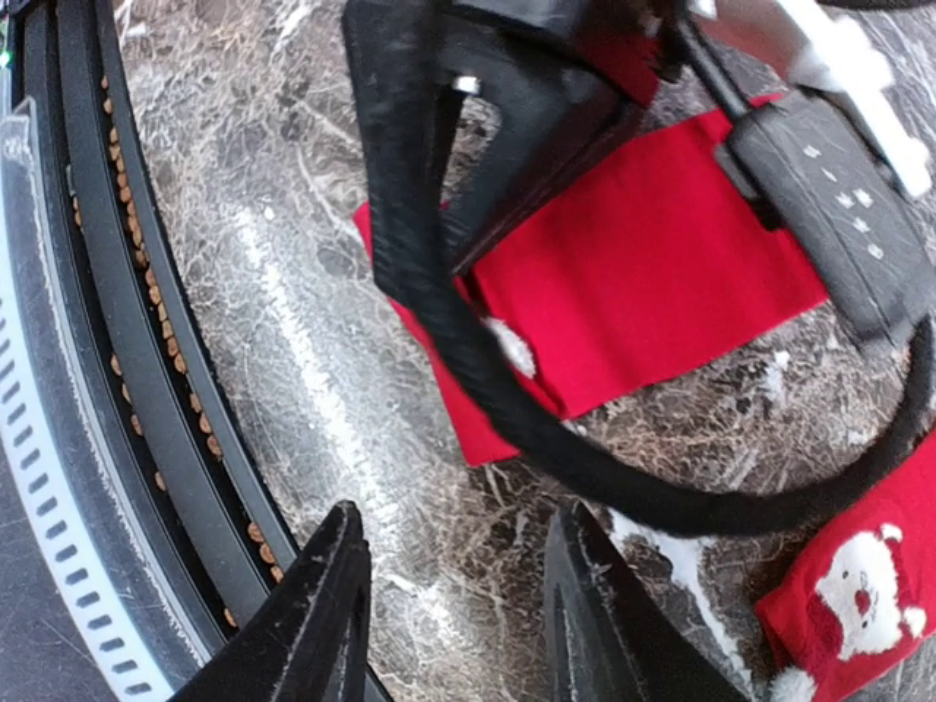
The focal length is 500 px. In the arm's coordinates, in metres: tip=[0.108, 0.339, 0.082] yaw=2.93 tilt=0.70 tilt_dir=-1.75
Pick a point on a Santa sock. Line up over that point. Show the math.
Santa sock: pixel (853, 607)
Going straight down, the gripper lands at: (468, 472)
Gap right in the image ~ 0.148 m
Gap up in the image ~ -0.062 m
Image right, in the arm's axes = (cos(yaw), sin(yaw)) = (cos(2.93), sin(2.93)) = (-0.978, 0.210)
Image up, in the arm's axes = (-sin(yaw), cos(yaw)) = (-0.210, -0.978)
Move = gap right * image right + gap up * image up = 0.148 * (-0.978, 0.210) + (-0.062) * (-0.210, -0.978) = (-0.132, 0.092) m
Goal = tip + move = (0.108, 0.339) + (-0.132, 0.092) = (-0.024, 0.431) m
Length of the move = sqrt((-0.132)**2 + 0.092**2) = 0.161 m
Lined up before moving (within 0.02 m)? 0.161 >= 0.02, so no
